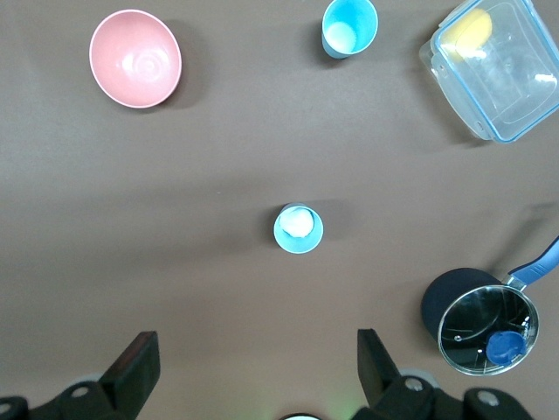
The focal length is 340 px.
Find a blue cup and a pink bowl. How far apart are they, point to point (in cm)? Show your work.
Blue cup: pixel (350, 21), depth ~ 52.1 cm
Pink bowl: pixel (134, 52), depth ~ 52.4 cm
Difference in the image plane ~ 34.0 cm
Depth difference = 52.4 - 52.1 = 0.3 cm
Straight-line distance = sqrt(difference in the image plane**2 + depth difference**2) = sqrt(34.0**2 + 0.3**2) = 34.0 cm
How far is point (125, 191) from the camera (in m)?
0.585
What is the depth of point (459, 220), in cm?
60.2
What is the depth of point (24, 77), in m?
0.541
